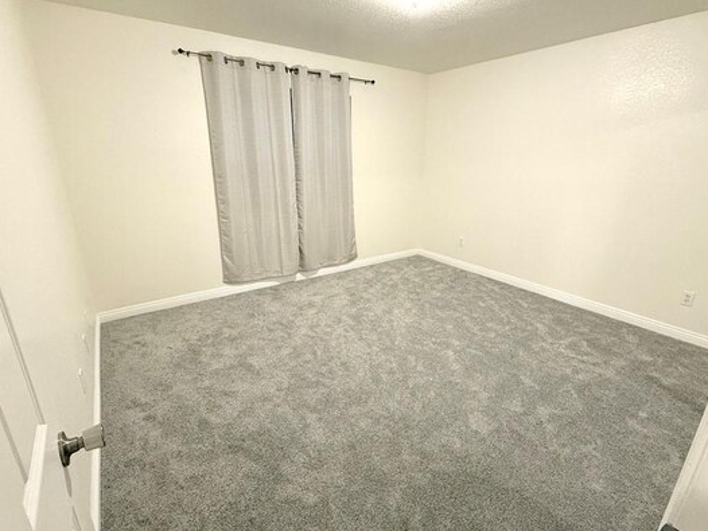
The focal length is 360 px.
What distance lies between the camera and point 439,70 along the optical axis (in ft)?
13.0

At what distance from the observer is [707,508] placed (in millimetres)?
494

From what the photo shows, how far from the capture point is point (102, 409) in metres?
1.91

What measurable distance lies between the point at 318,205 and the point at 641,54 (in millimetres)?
2807

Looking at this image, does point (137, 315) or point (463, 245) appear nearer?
point (137, 315)

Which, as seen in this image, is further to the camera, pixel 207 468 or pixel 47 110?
pixel 47 110

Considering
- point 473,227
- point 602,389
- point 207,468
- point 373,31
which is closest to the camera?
point 207,468

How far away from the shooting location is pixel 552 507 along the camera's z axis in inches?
54.7

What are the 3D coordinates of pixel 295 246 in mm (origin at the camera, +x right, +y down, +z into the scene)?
(-584, -190, 3593)

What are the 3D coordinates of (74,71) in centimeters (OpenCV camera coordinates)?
(-187, -130, 242)

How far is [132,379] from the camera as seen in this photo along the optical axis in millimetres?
2151

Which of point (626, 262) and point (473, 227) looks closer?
point (626, 262)

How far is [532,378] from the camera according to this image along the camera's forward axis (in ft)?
7.17

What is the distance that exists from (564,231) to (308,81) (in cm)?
269

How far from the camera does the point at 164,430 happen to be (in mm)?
1763

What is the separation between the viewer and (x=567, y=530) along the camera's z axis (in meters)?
1.31

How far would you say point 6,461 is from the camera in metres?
0.39

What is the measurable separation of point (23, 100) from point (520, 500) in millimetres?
2795

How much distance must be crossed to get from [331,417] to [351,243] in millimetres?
2409

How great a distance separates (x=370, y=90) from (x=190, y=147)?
194 cm

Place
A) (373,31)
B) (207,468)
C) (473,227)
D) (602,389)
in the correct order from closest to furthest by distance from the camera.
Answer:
(207,468)
(602,389)
(373,31)
(473,227)

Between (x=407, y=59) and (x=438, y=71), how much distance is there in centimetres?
68

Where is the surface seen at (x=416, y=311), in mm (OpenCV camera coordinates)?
(550, 399, 3120)
